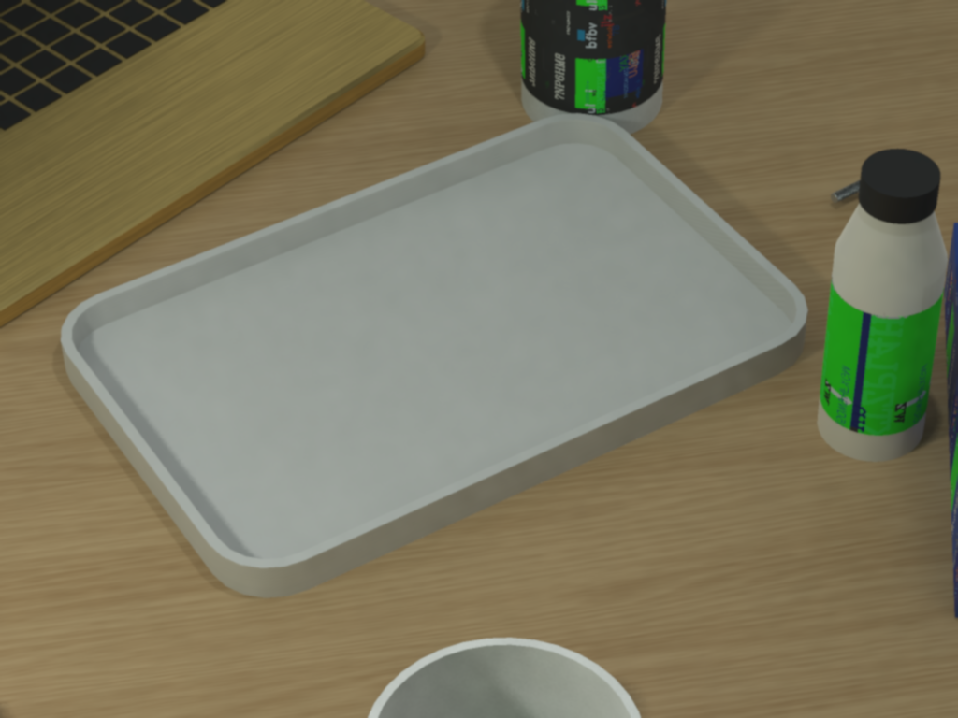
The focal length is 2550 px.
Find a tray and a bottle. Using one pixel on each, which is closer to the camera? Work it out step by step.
Tray: at (426, 349), depth: about 109.1 cm
Bottle: at (884, 310), depth: about 98.6 cm
Compare the depths: 98.6 < 109.1
Answer: bottle
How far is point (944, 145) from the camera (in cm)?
119.4
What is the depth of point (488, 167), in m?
1.179
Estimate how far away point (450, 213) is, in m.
1.158
